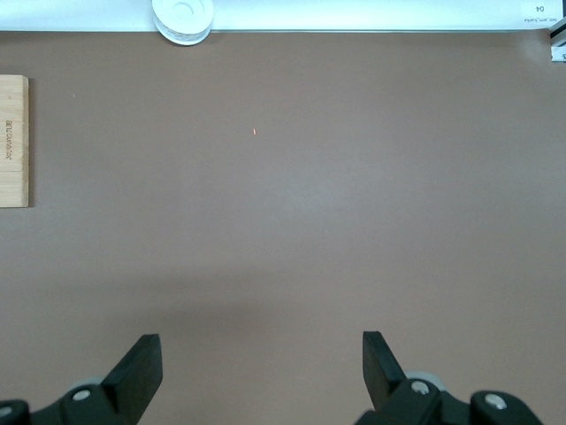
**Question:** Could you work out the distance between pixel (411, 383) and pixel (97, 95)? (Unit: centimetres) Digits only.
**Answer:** 71.4

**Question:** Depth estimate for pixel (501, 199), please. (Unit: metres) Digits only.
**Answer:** 0.668

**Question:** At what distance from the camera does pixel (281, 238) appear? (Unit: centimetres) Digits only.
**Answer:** 64.5

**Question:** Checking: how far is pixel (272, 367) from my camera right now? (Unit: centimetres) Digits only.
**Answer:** 63.6

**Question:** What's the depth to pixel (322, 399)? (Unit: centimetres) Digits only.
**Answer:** 63.9

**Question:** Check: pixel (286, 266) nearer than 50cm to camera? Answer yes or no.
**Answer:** no

